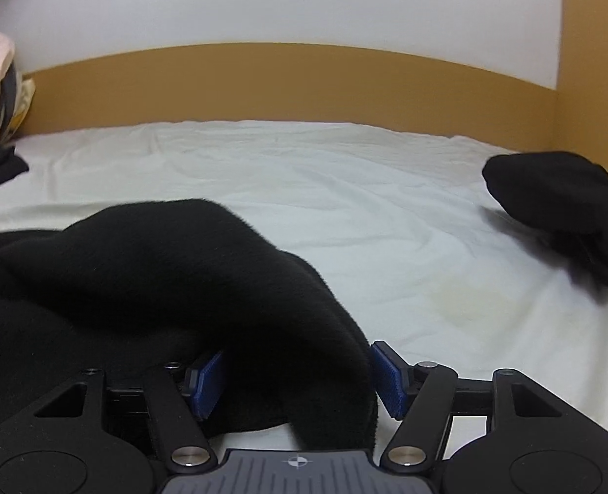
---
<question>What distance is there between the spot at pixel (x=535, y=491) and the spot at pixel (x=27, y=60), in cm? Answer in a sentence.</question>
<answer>Taking depth into account, the spot at pixel (x=535, y=491) and the spot at pixel (x=27, y=60) are 118.2 cm apart.</answer>
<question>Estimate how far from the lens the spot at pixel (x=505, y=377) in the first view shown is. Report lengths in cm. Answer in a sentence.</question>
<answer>The spot at pixel (x=505, y=377) in the first view shown appears at a camera distance of 8.2 cm.</answer>
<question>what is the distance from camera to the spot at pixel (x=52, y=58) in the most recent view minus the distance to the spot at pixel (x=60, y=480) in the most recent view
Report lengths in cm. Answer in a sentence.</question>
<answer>The front-to-back separation from the spot at pixel (x=60, y=480) in the most recent view back to the spot at pixel (x=52, y=58) in the most recent view is 66.9 cm.</answer>
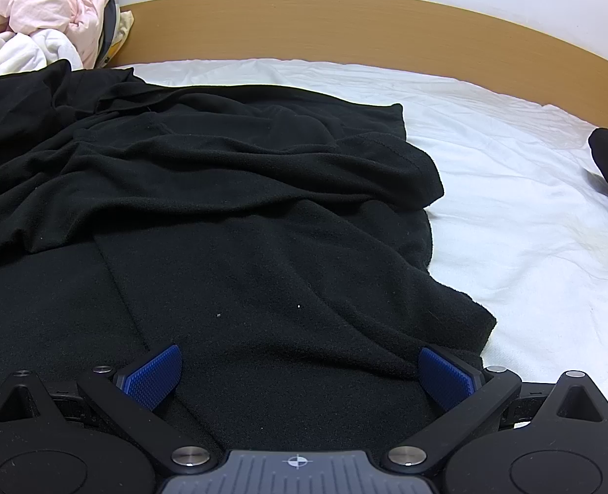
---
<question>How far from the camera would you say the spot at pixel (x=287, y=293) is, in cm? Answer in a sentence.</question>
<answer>The z-distance from the camera to the spot at pixel (x=287, y=293) is 15.9 cm.</answer>
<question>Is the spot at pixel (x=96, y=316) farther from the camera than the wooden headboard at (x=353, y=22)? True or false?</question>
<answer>False.</answer>
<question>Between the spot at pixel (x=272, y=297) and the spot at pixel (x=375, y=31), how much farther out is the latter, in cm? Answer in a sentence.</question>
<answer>The offset in depth of the spot at pixel (x=375, y=31) relative to the spot at pixel (x=272, y=297) is 49.6 cm.</answer>
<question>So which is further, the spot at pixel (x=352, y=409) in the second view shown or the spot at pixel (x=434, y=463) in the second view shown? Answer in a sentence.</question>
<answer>Of the spot at pixel (x=352, y=409) in the second view shown and the spot at pixel (x=434, y=463) in the second view shown, the one with the larger depth is the spot at pixel (x=352, y=409) in the second view shown.</answer>
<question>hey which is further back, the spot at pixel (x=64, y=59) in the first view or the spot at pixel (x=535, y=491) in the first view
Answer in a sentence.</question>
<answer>Of the spot at pixel (x=64, y=59) in the first view and the spot at pixel (x=535, y=491) in the first view, the one farther from the camera is the spot at pixel (x=64, y=59) in the first view.</answer>
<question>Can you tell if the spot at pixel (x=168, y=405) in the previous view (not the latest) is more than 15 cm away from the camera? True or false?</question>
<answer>False.</answer>
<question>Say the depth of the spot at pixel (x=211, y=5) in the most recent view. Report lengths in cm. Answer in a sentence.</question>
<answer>Along the camera's viewing axis, the spot at pixel (x=211, y=5) in the most recent view is 63.5 cm out.</answer>
